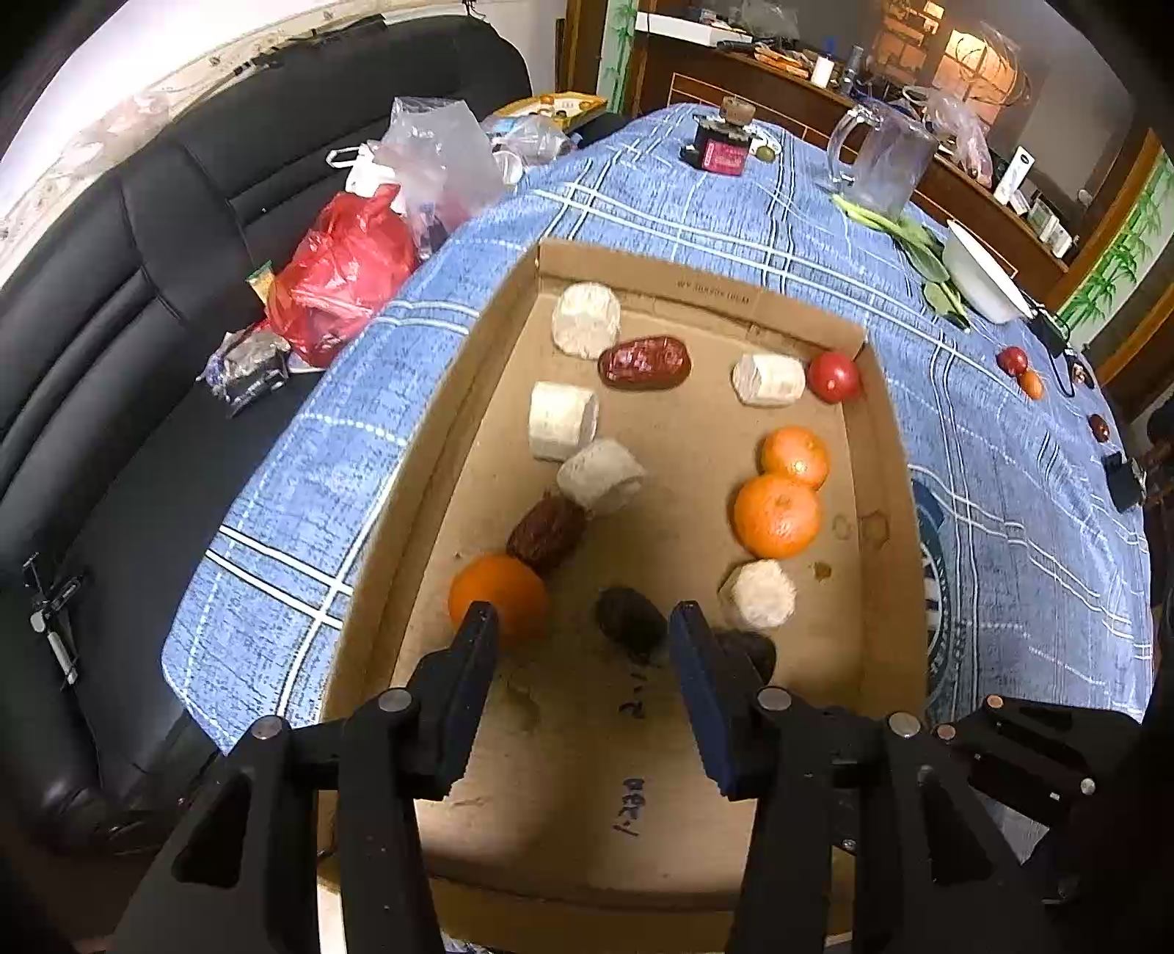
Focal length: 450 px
**Question:** If the column index for the tomato at pixel (833, 379) were accidentally copied from the dark date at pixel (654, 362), would it be too small or too large, with columns numbered left to right?
**Answer:** too small

**Question:** Interpolating halfway from the dark date toward the tomato at pixel (833, 379), is the new point to the right or left of where you started?
**Answer:** right

